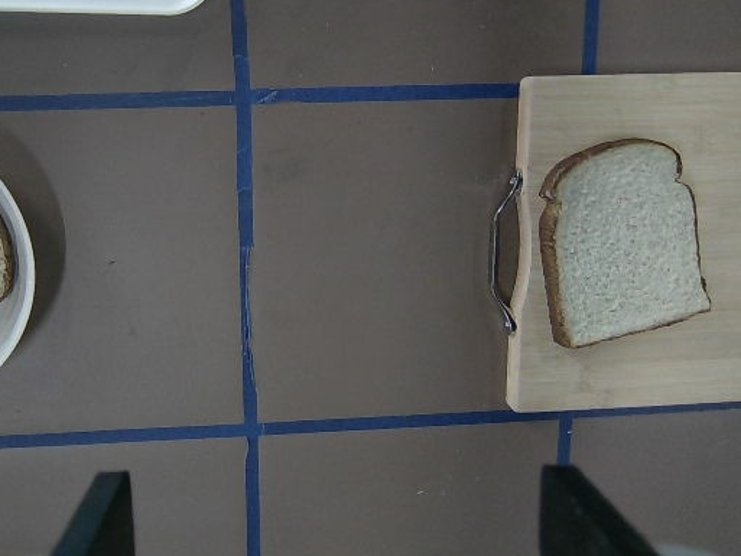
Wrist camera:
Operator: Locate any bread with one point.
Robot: (623, 241)
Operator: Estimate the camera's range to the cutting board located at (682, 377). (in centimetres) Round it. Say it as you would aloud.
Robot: Forty-nine centimetres.
